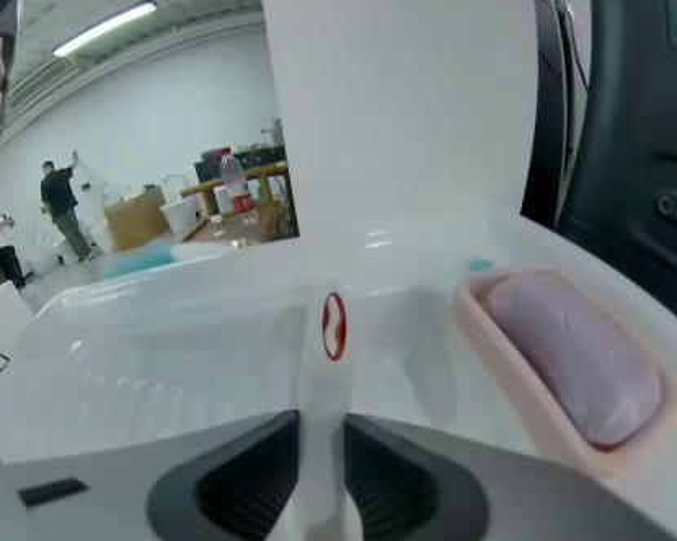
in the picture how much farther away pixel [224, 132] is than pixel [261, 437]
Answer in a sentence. Along the viewing axis, pixel [224, 132] lies beyond pixel [261, 437] by 321 cm.
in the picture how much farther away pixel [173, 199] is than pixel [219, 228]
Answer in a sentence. Along the viewing axis, pixel [173, 199] lies beyond pixel [219, 228] by 284 cm.
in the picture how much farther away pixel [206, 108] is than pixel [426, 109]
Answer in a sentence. Along the viewing axis, pixel [206, 108] lies beyond pixel [426, 109] by 288 cm.
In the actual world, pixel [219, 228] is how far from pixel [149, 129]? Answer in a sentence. The direct distance between pixel [219, 228] and pixel [149, 129] works out to 397 cm.
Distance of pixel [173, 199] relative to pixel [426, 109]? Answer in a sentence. The Euclidean distance from pixel [426, 109] to pixel [173, 199] measures 454 cm.
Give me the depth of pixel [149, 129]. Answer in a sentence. Pixel [149, 129] lies at roughly 301 cm from the camera.
